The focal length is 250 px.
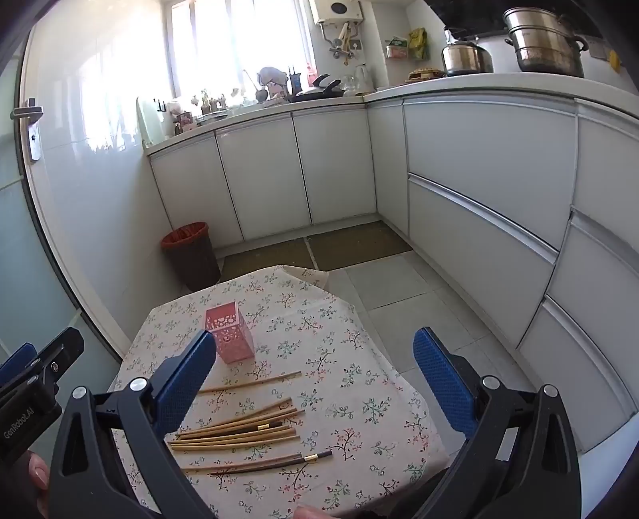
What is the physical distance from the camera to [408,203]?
1025mm

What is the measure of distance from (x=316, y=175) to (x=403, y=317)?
858 mm

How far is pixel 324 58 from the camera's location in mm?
1325

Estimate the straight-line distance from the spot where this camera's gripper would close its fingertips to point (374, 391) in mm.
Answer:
314

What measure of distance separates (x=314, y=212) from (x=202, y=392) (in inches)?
44.98

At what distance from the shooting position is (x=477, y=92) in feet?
1.356

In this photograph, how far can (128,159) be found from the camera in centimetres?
81.7

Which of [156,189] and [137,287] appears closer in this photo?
[137,287]

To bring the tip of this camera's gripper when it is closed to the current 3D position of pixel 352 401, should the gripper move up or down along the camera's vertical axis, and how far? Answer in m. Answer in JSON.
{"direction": "down", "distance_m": 0.191}

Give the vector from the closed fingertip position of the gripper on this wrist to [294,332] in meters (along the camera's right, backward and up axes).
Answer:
(-0.046, -0.388, -0.112)

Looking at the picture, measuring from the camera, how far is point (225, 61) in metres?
1.291

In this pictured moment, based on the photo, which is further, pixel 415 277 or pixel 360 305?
pixel 415 277

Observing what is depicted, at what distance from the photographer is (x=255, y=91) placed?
1443 mm

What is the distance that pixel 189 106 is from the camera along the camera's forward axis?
4.440 feet

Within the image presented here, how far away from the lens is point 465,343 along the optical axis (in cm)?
67.5

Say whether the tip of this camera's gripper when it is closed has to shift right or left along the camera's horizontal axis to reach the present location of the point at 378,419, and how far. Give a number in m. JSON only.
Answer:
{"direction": "right", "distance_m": 0.097}

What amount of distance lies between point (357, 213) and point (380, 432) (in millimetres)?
1275

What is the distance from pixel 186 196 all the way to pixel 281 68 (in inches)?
47.15

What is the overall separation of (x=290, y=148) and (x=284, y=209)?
34.3cm

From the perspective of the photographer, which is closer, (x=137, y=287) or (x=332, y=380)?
(x=332, y=380)

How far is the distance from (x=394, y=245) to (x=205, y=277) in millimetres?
991

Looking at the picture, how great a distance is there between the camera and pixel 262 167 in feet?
3.910

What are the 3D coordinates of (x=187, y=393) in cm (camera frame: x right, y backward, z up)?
(-5.1, -7.8, -5.1)

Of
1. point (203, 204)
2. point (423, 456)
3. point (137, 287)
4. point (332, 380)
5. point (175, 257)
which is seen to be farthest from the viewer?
point (203, 204)

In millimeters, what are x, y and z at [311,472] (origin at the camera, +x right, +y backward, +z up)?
(-6, -262, -303)

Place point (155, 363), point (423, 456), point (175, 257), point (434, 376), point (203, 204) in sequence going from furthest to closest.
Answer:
1. point (203, 204)
2. point (175, 257)
3. point (155, 363)
4. point (423, 456)
5. point (434, 376)

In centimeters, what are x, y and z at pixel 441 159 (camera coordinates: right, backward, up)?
(42.2, -69.7, 35.1)
